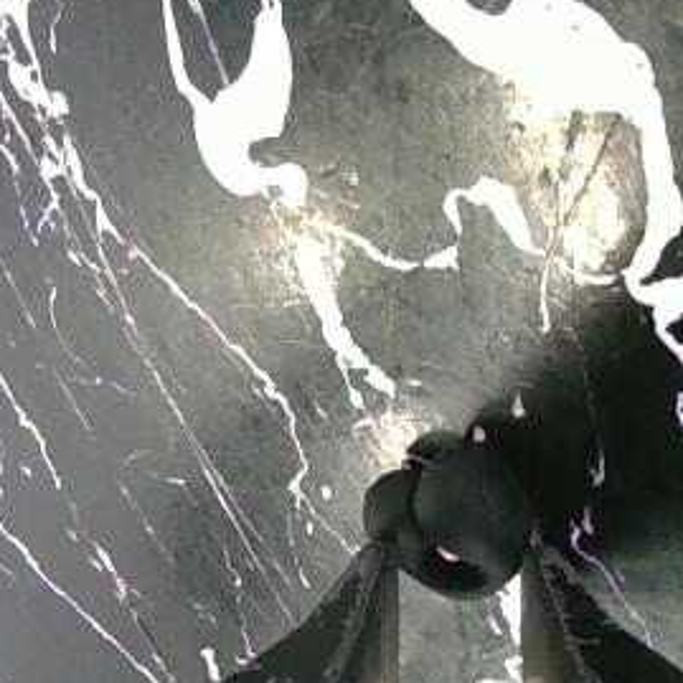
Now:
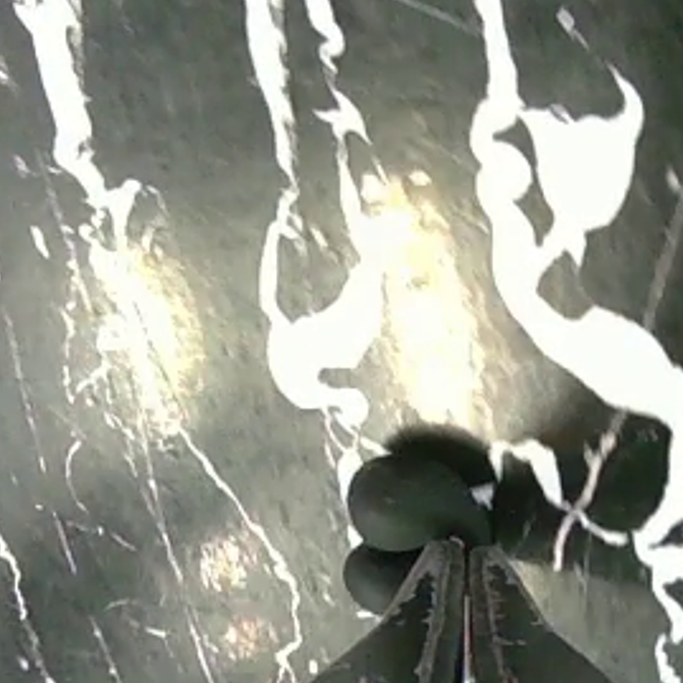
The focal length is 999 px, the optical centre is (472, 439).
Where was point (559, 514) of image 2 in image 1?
[534, 262]
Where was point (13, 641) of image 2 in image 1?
[58, 512]
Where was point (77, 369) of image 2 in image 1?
[31, 207]
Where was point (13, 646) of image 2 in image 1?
[59, 517]
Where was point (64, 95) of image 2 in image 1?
out of view
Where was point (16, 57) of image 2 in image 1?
out of view
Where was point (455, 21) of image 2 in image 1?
out of view
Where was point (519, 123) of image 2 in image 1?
out of view
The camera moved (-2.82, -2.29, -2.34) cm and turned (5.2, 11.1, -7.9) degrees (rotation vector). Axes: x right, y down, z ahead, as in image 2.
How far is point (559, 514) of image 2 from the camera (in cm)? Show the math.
Same point in image 1: (534, 262)
Lens distortion: small
With the camera's turn undone = (534, 262) rotated by (-5.2, -11.1, 7.9) degrees = (358, 350)
Parallax in x = 358 - 559 = -201 px
Pixels from centre = 358 - 472 = -114 px
Depth = (focal length * move right - pixels from centre * move ahead) / parallax = (999 * (-2.82) - (-114) * (-2.34)) / (-201) = (-2817.18 - 266.76) / (-201) = -3083.94 / (-201) = 15.3 cm
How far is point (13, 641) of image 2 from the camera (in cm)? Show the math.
Same point in image 1: (58, 512)
Lens distortion: small
With the camera's turn undone = (58, 512) rotated by (-5.2, -11.1, 7.9) degrees = (-210, 538)
Parallax in x = -210 - 13 = -223 px
Pixels from centre = -210 - 472 = -682 px
Depth = (focal length * move right - pixels from centre * move ahead) / parallax = (999 * (-2.82) - (-682) * (-2.34)) / (-223) = (-2817.18 - 1595.88) / (-223) = -4413.06 / (-223) = 19.8 cm
